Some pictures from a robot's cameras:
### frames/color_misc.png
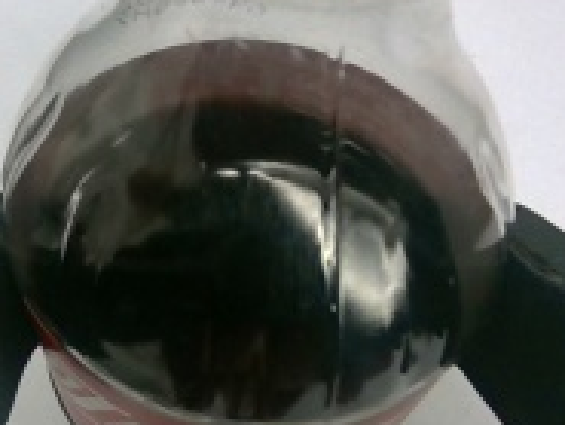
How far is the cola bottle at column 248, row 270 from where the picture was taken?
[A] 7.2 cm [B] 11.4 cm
A
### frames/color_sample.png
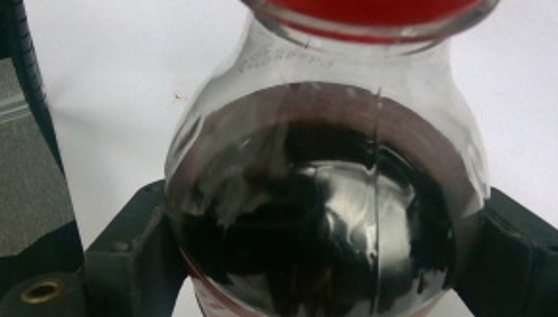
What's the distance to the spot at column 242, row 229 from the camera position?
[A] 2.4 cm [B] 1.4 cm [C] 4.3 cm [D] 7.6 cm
D
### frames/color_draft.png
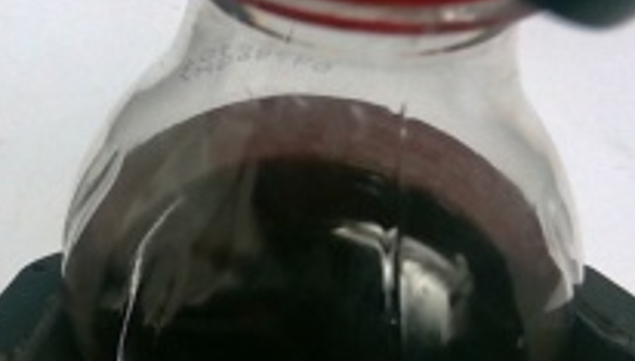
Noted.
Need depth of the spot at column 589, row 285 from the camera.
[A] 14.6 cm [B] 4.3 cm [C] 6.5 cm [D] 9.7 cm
D
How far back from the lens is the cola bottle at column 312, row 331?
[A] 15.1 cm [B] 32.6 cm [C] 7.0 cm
C
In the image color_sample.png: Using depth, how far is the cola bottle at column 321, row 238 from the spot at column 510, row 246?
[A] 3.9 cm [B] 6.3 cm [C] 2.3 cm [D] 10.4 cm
A
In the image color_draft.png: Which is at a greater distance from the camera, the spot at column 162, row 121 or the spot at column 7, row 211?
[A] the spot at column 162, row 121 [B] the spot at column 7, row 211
B
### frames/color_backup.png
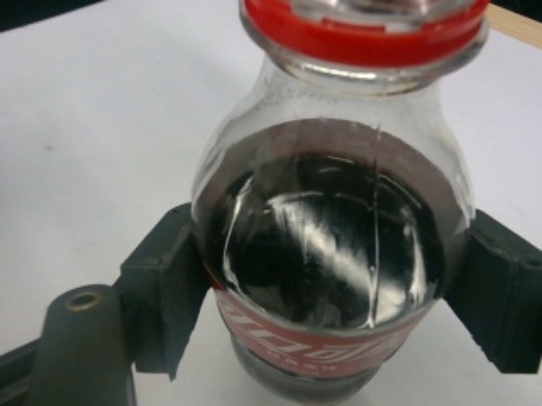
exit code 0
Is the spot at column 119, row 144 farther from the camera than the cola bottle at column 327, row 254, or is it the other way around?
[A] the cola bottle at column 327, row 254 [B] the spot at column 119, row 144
B
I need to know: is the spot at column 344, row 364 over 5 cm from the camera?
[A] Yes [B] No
A
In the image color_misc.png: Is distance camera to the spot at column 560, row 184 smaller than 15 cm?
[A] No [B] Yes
A
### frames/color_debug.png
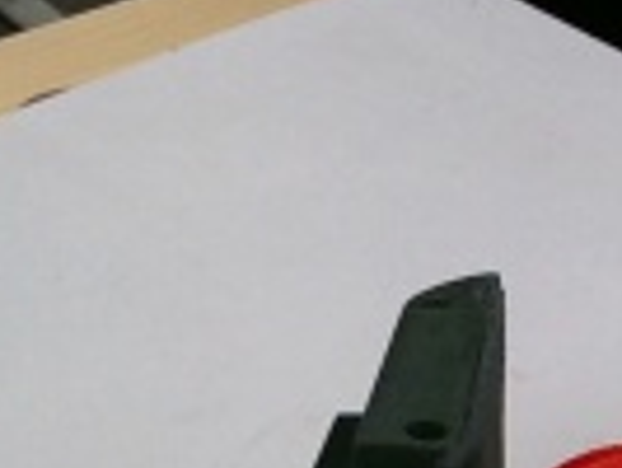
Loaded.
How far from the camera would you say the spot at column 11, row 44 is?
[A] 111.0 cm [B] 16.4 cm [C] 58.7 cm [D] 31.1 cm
C
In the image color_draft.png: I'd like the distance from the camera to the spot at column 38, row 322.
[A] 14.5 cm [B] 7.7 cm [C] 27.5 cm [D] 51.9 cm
B
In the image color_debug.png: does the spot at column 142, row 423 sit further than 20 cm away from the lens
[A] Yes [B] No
A
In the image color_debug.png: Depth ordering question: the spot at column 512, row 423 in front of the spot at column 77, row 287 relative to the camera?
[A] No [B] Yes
B
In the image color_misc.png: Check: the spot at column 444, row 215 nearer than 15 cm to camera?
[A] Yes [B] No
A
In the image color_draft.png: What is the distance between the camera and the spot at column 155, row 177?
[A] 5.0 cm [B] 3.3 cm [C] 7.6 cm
C
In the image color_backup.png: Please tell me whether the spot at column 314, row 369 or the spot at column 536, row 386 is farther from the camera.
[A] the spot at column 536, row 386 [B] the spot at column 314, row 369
A
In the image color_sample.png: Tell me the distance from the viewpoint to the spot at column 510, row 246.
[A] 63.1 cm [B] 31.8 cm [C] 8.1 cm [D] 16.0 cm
C
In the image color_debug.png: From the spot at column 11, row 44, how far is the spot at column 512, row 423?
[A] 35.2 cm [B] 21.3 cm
A
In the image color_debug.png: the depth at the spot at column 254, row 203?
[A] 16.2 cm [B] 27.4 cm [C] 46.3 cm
C
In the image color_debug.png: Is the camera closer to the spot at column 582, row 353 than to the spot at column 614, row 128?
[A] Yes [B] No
A
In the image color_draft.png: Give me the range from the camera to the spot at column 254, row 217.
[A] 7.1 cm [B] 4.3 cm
A
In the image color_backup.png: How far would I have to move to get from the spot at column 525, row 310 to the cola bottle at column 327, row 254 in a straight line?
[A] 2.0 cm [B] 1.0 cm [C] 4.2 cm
C
